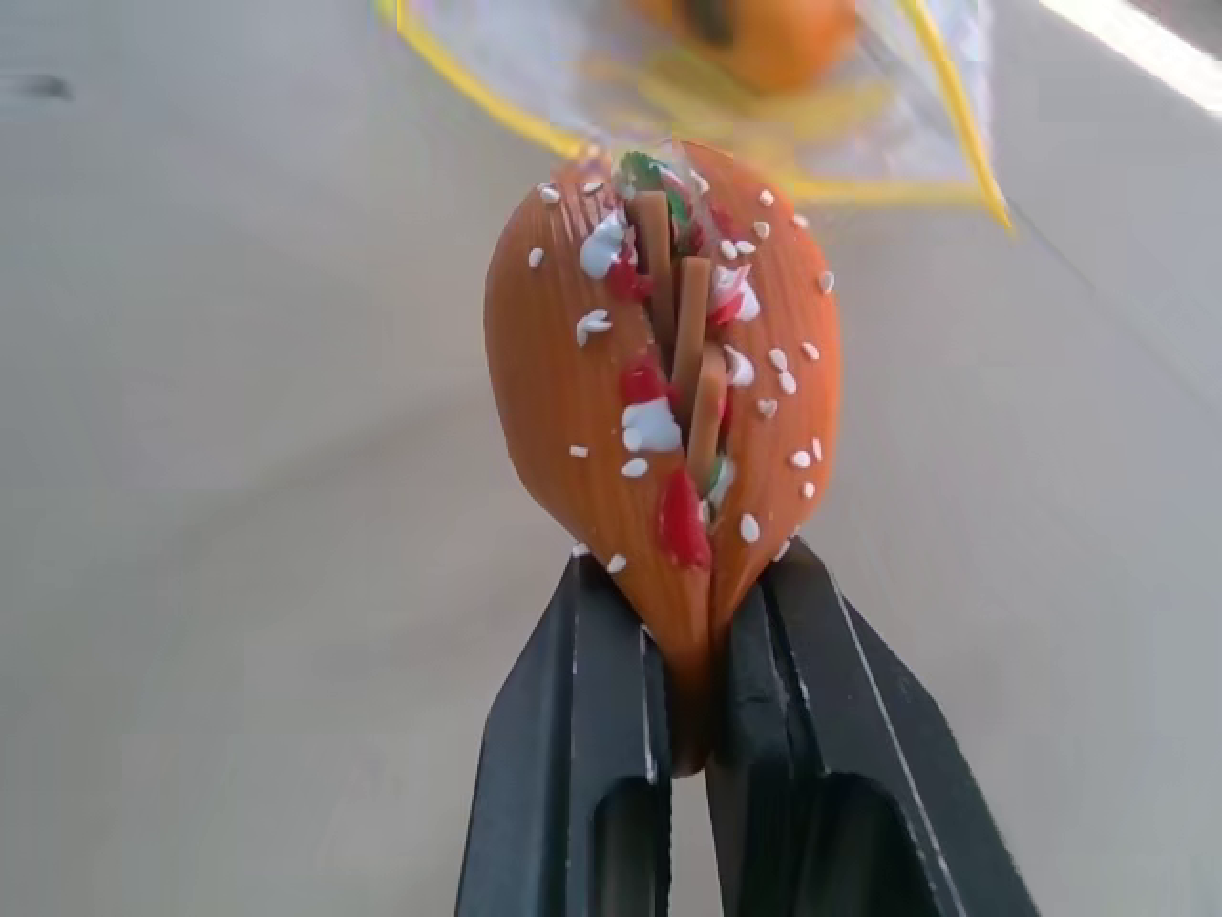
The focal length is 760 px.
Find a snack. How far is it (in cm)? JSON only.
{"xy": [673, 438], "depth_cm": 7.3}
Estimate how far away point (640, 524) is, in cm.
7.1
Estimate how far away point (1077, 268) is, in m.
0.236
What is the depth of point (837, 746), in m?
0.059
